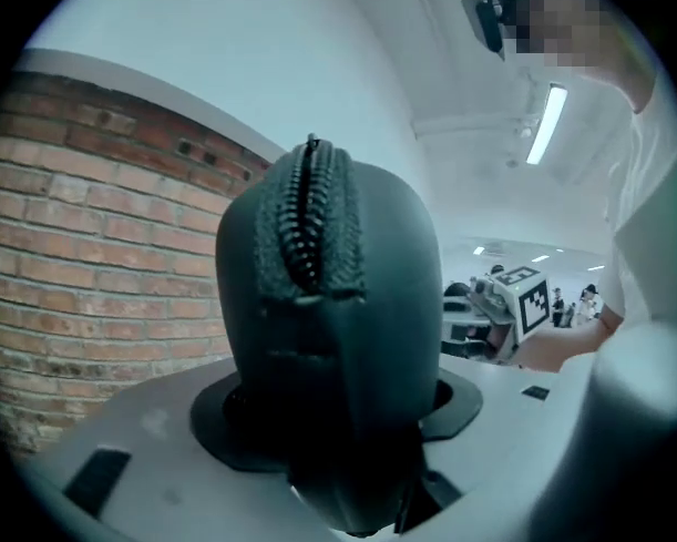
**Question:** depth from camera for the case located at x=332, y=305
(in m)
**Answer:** About 0.063 metres from the camera.

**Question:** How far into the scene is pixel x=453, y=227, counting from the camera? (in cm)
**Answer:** Pixel x=453, y=227 sits about 269.7 centimetres away.

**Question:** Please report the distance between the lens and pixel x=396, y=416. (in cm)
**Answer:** About 6.7 centimetres from the camera.

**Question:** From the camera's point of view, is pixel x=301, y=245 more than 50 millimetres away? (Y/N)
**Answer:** Y

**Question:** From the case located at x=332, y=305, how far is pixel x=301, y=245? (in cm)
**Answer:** Estimated: 2.6 centimetres.

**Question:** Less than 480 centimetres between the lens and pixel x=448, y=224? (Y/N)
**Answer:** Y

